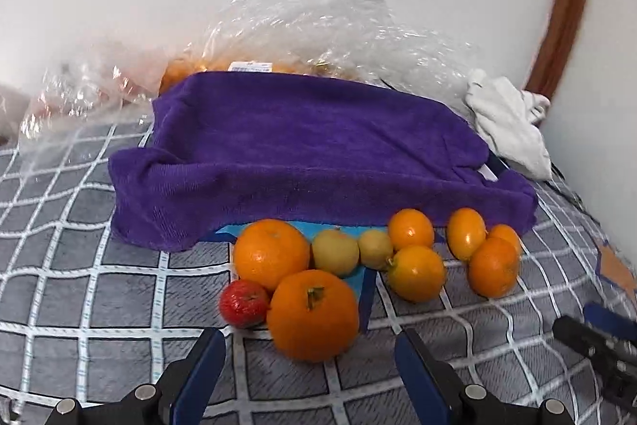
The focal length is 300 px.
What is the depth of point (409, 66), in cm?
39.0
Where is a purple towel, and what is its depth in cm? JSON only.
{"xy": [241, 148], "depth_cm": 23.4}
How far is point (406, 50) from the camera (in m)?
0.372
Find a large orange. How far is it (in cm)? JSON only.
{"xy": [313, 307], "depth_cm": 11.9}
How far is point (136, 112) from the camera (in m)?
0.242
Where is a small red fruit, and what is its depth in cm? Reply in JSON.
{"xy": [243, 303], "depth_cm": 13.1}
